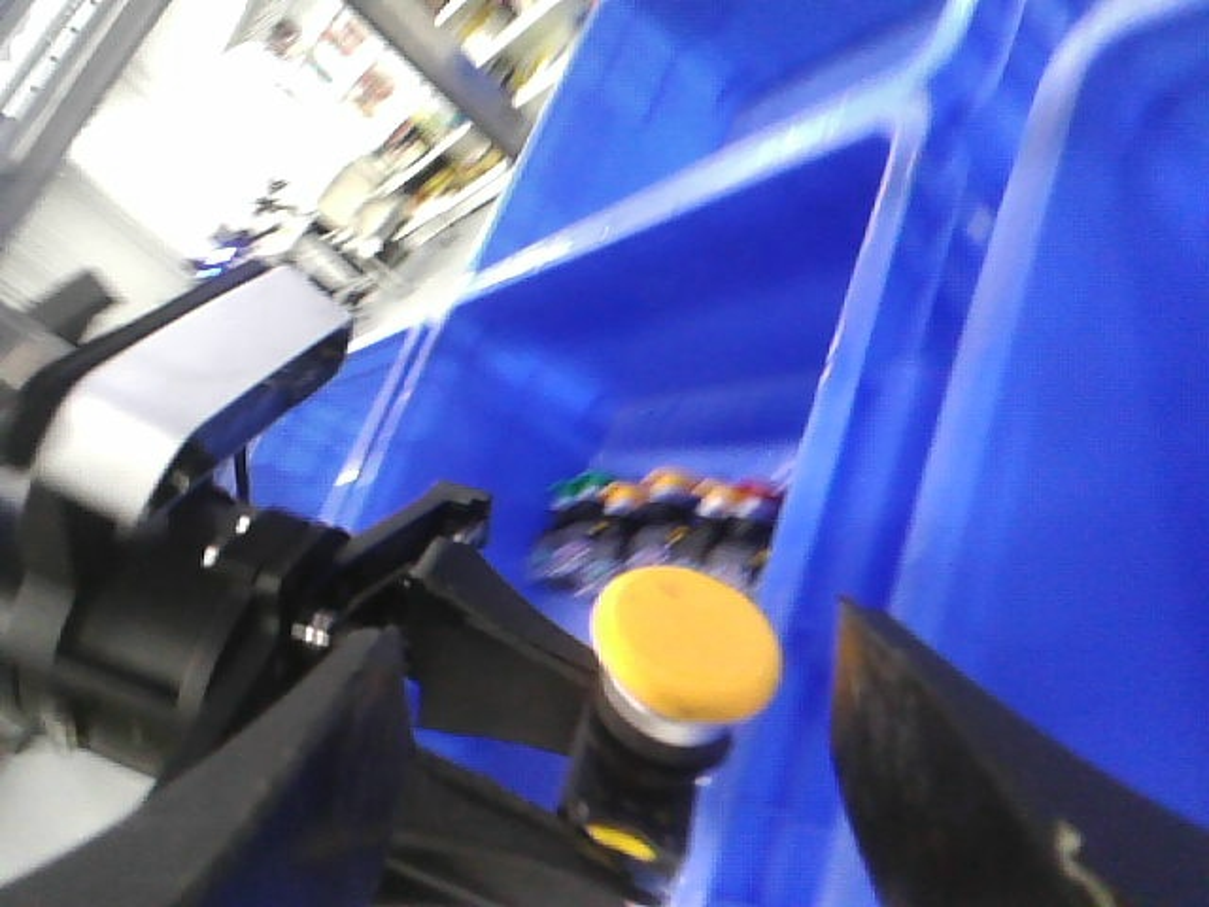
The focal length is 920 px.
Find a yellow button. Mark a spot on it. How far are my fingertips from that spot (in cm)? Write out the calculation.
Where the fingertips would meet: pixel (617, 685), depth ≈ 11.7 cm
Yellow button: pixel (686, 643), depth ≈ 16.6 cm
Ahead = object depth - fingertip depth = 16.6 - 11.7 = 4.9 cm
Right of the fingertips ≈ 1.3 cm
Down from the fingertips ≈ 0.6 cm
Distance = √(ahead² + right² + down²) = √(4.9² + 1.3² + 0.6²) = 5.1 cm
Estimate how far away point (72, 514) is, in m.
0.182
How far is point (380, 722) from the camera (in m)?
0.104
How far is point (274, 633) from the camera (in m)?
0.190
